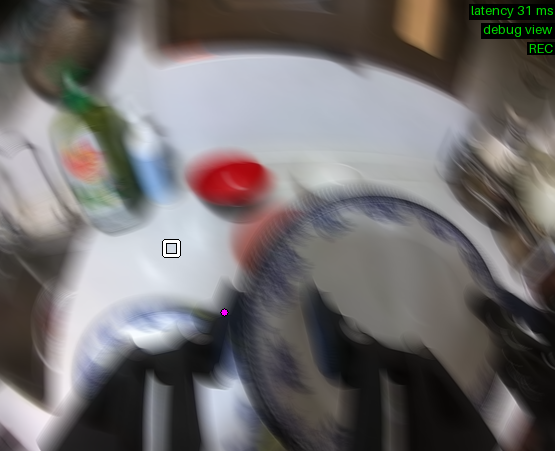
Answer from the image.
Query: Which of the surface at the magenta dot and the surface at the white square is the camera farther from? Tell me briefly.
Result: That would be the surface at the white square.
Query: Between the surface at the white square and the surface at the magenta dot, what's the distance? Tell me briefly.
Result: It's about 25.4 cm.
